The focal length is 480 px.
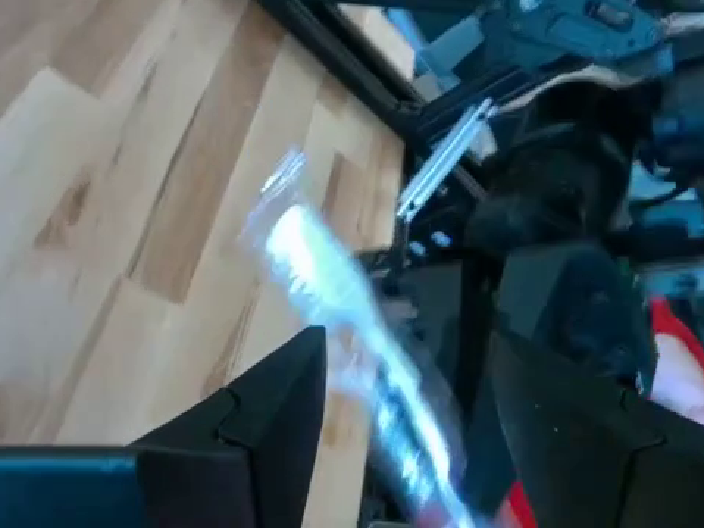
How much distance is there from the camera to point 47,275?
10.00 inches

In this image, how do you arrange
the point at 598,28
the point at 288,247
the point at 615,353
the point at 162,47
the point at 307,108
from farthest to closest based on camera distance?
1. the point at 307,108
2. the point at 162,47
3. the point at 598,28
4. the point at 615,353
5. the point at 288,247

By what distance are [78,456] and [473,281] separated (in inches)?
5.65

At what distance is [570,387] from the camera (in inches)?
2.85

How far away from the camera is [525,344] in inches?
3.54

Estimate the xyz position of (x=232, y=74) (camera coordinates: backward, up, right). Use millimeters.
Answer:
(-397, 157, -99)

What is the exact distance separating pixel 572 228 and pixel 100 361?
0.800ft

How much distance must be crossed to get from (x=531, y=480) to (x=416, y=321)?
8.3 cm

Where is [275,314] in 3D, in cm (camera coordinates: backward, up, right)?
(-35.6, -3.7, -5.7)

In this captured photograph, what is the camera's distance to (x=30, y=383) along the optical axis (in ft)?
0.77

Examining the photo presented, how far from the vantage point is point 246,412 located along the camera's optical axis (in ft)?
0.22

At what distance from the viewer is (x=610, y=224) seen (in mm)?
167

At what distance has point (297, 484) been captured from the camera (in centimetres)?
8.0

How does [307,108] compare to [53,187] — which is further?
[307,108]

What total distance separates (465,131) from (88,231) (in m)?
0.38

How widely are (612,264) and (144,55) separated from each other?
33.6 cm

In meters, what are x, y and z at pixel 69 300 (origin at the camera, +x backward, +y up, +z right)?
(-0.258, -0.020, -0.152)

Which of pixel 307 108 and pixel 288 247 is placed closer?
pixel 288 247

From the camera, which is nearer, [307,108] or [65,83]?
[65,83]

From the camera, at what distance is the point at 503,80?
0.47m

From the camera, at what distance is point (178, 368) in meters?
0.29

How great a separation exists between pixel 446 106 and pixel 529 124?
329mm

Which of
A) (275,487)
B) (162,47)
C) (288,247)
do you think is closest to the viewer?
(275,487)
